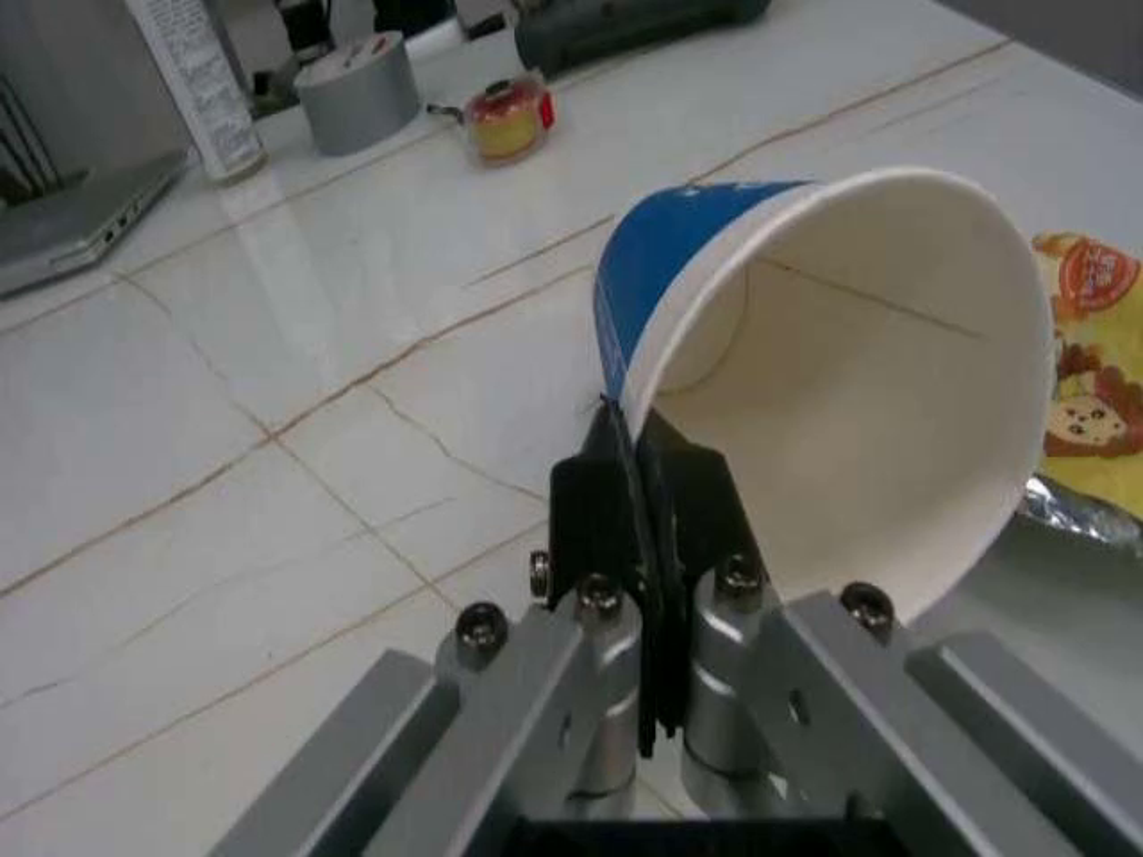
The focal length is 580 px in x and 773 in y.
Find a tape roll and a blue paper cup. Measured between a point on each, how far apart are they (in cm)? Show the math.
Tape roll: at (356, 90), depth ≈ 50.3 cm
Blue paper cup: at (813, 377), depth ≈ 17.8 cm
Gap in the image plane ≈ 33.5 cm
Depth gap = 50.3 − 17.8 = 32.5 cm
Straight-line distance = √(gap in the image plane² + depth gap²) = √(33.5² + 32.5²) = 46.7 cm
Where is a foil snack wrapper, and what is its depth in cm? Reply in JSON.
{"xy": [1086, 429], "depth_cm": 14.6}
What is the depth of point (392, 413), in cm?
26.9
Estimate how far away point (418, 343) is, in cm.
30.1
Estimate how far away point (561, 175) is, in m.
0.380
